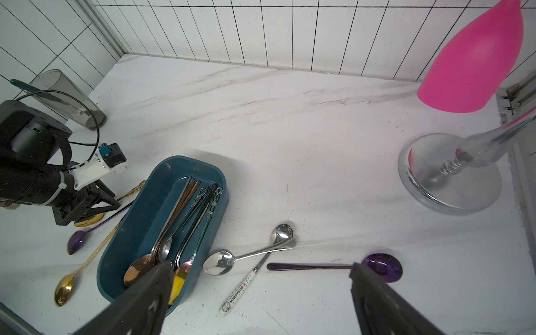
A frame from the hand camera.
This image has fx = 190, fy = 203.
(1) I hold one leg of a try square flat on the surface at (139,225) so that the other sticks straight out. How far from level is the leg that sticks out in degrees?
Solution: 7
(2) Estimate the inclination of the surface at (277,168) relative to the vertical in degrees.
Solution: 90
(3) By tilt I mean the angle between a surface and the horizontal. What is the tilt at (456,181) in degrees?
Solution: 2
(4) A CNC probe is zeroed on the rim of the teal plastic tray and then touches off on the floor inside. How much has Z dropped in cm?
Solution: 6.0
